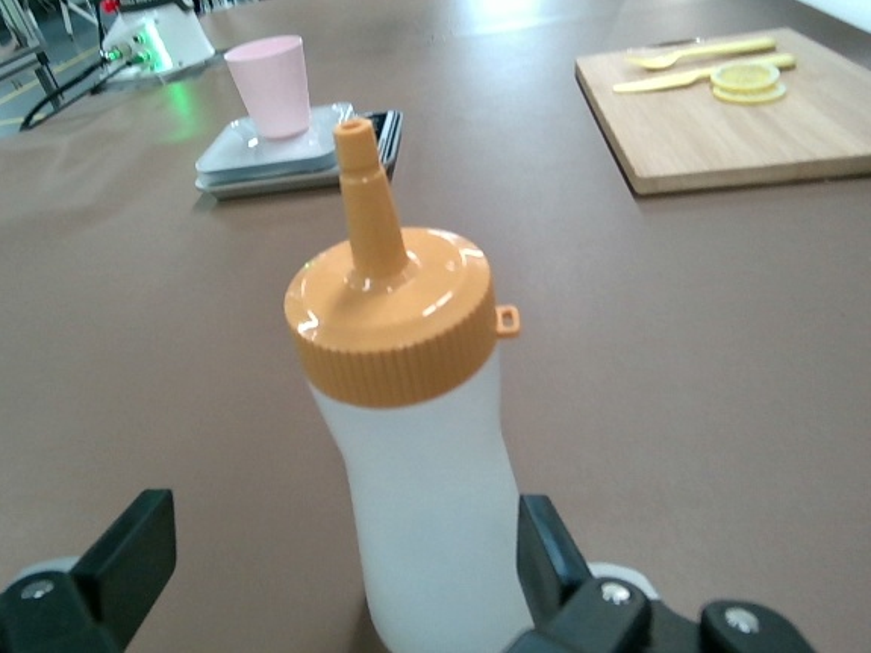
Actual length of the cup @ <267, 65>, please. Report lengths in cm. Roughly is fine. Answer: 10
Exceeds 4.3cm in width: the cup @ <267, 65>? Answer: yes
Judging from the image, how far is the orange cap @ <394, 318> from the cup @ <267, 65> in cm? Roughly is fine. Answer: 48
I'd like the distance from the camera to the orange cap @ <394, 318>. Report lengths in cm. Roughly is fine. Answer: 13
Give me the depth of the cup @ <267, 65>. Report lengths in cm. Roughly is fine. Answer: 54
